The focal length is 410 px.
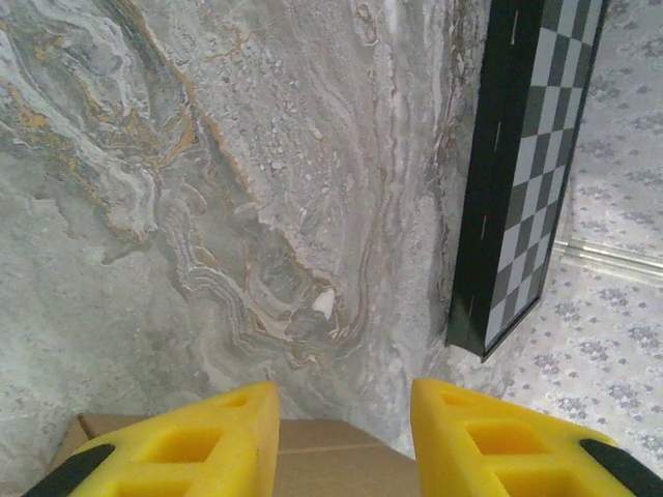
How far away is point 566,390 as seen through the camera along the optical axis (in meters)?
0.759

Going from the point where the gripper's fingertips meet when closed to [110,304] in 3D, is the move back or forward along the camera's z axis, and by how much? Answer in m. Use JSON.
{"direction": "forward", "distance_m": 0.061}

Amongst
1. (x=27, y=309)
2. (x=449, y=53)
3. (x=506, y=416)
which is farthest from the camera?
(x=449, y=53)

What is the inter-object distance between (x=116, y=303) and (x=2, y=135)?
68 millimetres

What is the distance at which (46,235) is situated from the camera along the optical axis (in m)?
0.132

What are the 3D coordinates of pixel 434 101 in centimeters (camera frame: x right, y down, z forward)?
(7.0, -10.5, 28.8)

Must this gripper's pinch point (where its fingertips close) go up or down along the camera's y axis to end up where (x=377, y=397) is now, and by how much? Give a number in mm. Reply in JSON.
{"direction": "down", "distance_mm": 91}

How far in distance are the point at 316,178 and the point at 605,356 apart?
781mm

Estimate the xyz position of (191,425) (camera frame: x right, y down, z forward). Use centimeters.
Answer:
(-2.6, 3.1, 7.1)

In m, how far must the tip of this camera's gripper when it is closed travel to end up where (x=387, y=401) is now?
0.291

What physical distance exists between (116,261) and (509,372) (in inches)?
27.12

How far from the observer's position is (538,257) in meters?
0.463

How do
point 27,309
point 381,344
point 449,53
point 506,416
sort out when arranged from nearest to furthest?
point 506,416 < point 27,309 < point 449,53 < point 381,344

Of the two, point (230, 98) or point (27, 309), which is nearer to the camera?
point (27, 309)

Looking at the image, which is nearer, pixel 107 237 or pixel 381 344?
pixel 107 237

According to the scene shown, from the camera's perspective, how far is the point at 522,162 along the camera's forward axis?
340 mm

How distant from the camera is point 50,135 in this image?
12.6cm

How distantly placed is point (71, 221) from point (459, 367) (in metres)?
0.448

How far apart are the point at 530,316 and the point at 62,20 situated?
746 mm

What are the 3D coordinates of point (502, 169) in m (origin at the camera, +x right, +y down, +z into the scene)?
(0.139, -0.067, 0.338)

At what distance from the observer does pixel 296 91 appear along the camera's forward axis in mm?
195

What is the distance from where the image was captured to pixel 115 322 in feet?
0.517

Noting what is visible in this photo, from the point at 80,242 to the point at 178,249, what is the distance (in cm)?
3.7

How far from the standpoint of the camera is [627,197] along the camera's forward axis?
0.657 meters

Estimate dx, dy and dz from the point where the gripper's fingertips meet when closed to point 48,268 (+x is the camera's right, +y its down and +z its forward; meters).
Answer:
(-0.098, -0.028, 0.042)

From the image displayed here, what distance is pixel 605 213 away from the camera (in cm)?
72.1

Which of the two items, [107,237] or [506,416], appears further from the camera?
[107,237]
